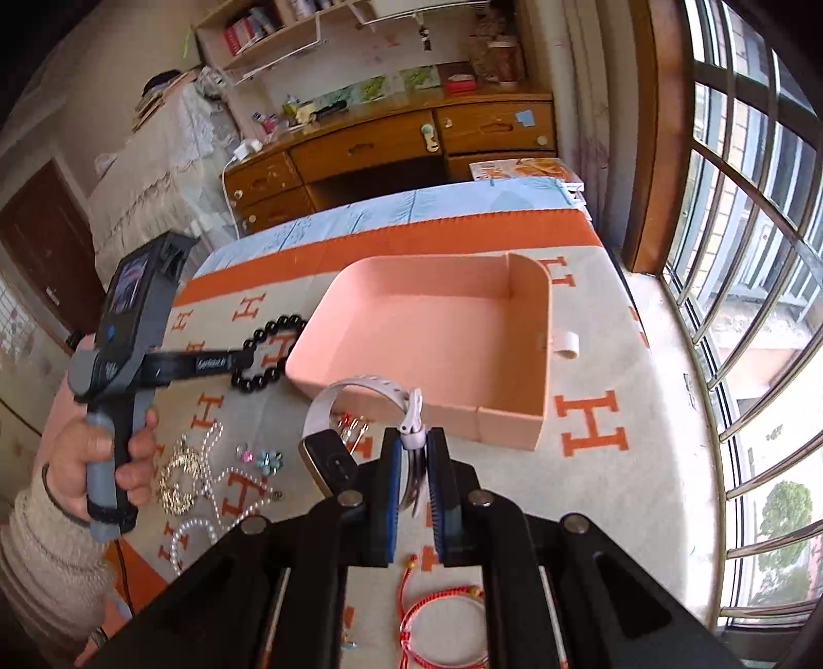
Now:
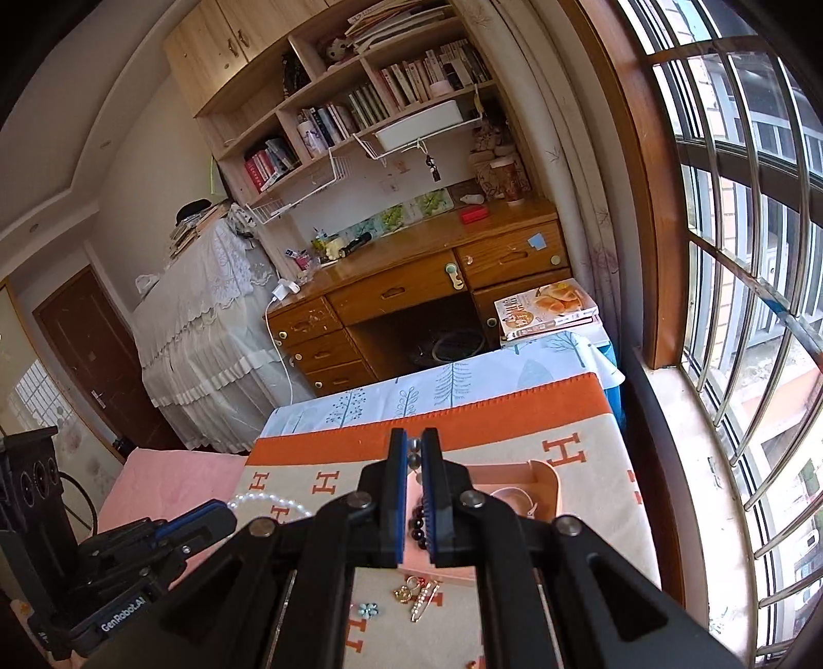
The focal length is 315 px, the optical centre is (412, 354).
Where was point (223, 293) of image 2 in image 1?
[182, 156]
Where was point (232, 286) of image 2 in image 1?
[192, 149]
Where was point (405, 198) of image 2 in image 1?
[389, 71]
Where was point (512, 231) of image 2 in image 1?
[499, 102]
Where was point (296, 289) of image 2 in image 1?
[258, 148]
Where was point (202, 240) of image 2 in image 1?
[166, 106]
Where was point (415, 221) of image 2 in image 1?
[395, 93]
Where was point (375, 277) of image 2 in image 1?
[344, 132]
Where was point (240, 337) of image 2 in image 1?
[194, 200]
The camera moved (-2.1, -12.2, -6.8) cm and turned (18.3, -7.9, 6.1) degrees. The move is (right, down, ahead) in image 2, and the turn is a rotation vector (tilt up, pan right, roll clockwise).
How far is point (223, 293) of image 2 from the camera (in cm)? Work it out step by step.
Match in image 1: (182, 156)
Lens distortion: too large to triangulate
Depth ≈ 125.6 cm
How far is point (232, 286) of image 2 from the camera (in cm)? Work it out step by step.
Match in image 1: (192, 149)
Lens distortion: too large to triangulate
Depth ≈ 125.6 cm
